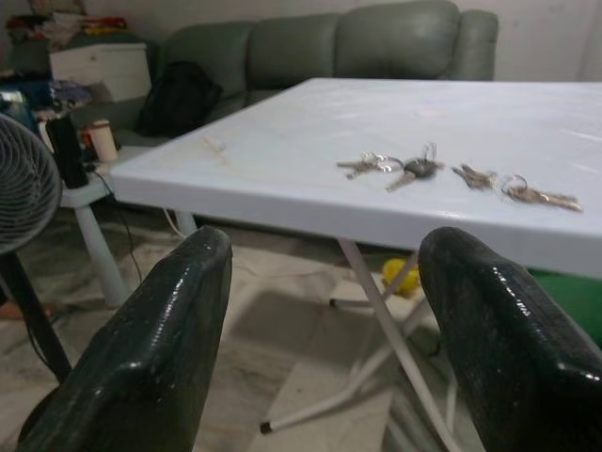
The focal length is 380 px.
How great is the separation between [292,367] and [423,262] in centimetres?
103.8

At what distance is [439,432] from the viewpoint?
0.731 metres

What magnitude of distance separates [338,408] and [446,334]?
96.0cm

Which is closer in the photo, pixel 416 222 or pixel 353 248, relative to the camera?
pixel 416 222

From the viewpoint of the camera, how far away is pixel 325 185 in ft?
1.364

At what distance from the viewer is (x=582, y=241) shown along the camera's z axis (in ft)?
1.020

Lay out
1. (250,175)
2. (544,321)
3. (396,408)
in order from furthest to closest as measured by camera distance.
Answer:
(396,408)
(250,175)
(544,321)

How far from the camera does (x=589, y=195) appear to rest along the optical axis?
0.347 meters

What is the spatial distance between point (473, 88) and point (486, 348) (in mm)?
872

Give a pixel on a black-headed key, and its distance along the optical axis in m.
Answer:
(418, 170), 0.422 m

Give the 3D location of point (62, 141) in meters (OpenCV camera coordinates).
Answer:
(-0.687, -0.240, 1.097)

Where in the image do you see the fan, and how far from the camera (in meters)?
[23,187], 0.689 meters

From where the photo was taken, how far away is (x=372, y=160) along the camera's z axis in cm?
46.4

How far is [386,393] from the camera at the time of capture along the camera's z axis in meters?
0.967

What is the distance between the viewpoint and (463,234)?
0.305ft

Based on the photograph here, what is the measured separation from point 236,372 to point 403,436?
460 mm

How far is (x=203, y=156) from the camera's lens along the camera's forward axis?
1.758 ft

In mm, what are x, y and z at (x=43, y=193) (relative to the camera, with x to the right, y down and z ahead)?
(-477, -58, 707)

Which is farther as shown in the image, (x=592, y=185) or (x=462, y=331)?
(x=592, y=185)
